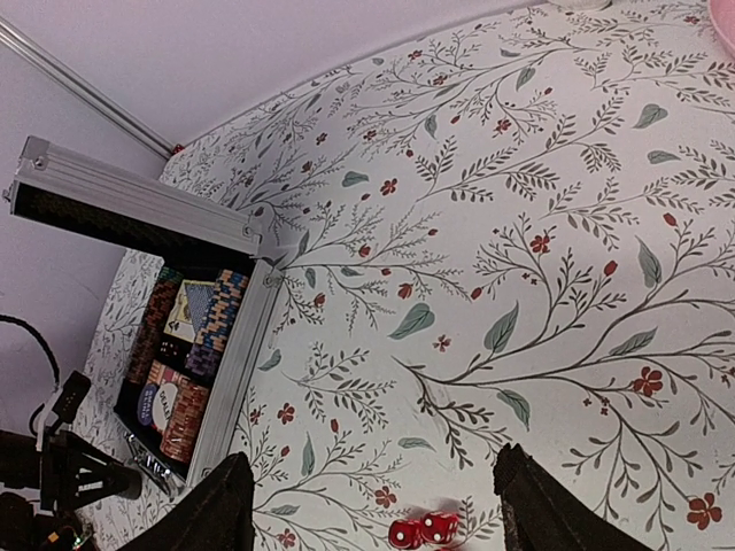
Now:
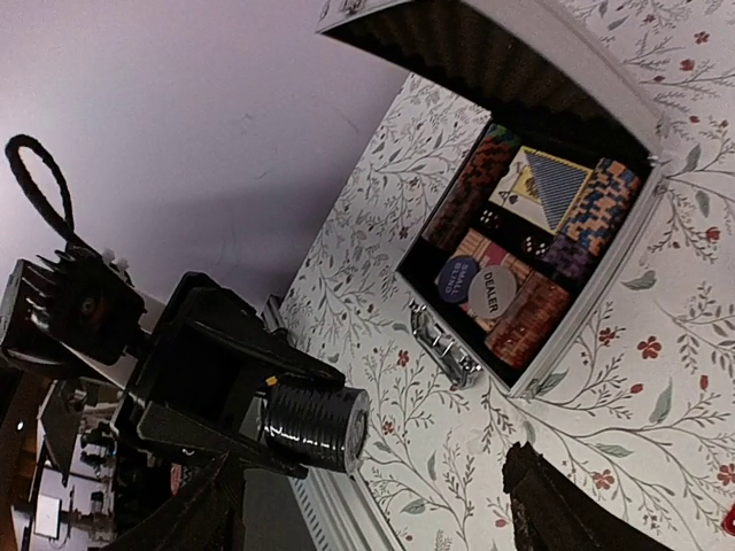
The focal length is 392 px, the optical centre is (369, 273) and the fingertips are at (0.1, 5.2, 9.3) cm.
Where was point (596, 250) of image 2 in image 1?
[221, 347]
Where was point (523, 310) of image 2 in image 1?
[176, 412]
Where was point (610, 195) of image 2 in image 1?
[222, 299]
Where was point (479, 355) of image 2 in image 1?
[162, 460]
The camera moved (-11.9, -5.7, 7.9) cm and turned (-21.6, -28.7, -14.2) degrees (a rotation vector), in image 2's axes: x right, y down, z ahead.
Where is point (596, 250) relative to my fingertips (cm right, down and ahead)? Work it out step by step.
Match in image 1: (221, 347)
Lens distortion: too large to triangulate
Depth ≈ 24.6 cm
Right of the camera ≈ 16.1 cm
Down from the camera ≈ -1.6 cm
From the fingertips = (right, down, depth) − fingertips = (16.1, -1.6, 24.6) − (0.1, 5.2, 9.3) = (16.0, -6.8, 15.3) cm
Is that point where the fingertips would close? no
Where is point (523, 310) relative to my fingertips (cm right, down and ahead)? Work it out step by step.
Match in image 1: (176, 412)
Lens distortion: too large to triangulate
Depth ≈ 26.9 cm
Right of the camera ≈ 11.2 cm
Down from the camera ≈ 2.7 cm
From the fingertips = (right, down, depth) − fingertips = (11.2, 2.7, 26.9) − (0.1, 5.2, 9.3) = (11.1, -2.5, 17.6) cm
Is that point where the fingertips would close? no
